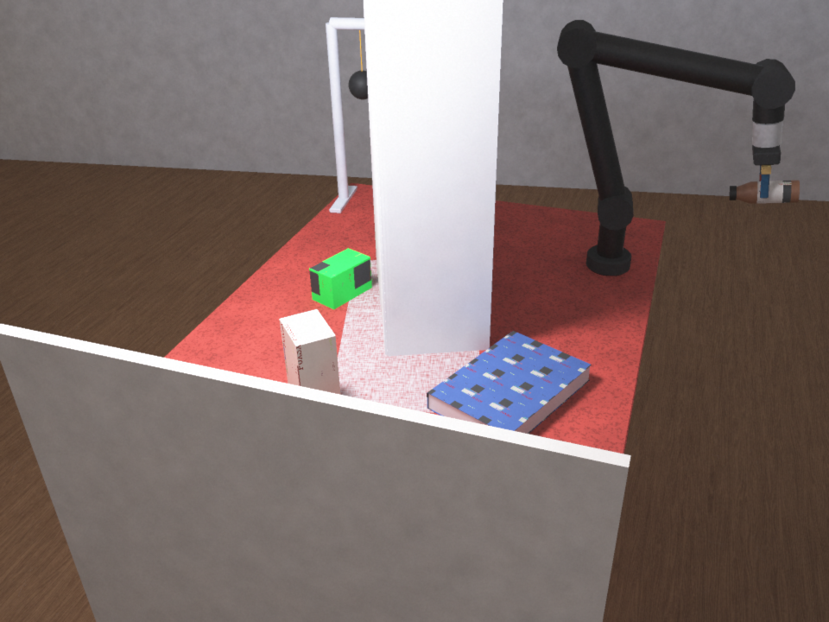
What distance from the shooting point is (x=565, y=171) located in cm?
420.0

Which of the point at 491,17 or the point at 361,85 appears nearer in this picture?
the point at 491,17

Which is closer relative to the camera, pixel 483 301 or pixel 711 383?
pixel 483 301

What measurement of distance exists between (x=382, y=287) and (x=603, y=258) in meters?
0.574

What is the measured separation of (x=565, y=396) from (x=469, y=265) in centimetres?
28.3

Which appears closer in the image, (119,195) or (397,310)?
(397,310)

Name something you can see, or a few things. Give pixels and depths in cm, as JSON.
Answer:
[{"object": "ball", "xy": [358, 85], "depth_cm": 188.5}, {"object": "book", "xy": [510, 385], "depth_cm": 133.1}]

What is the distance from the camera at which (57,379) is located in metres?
1.102

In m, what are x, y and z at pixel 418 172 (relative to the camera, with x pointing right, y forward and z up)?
(0.006, 1.284, 0.229)

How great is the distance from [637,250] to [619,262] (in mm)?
146

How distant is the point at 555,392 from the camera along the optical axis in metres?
1.312

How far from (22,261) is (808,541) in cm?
339.1

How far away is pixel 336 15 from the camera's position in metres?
3.980

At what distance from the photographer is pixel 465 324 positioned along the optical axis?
1449 mm

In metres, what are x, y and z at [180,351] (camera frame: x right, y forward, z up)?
(-0.453, 1.501, -0.078)

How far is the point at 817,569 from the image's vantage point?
2.051 m

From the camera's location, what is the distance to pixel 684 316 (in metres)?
3.116

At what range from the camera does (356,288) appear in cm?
165.2
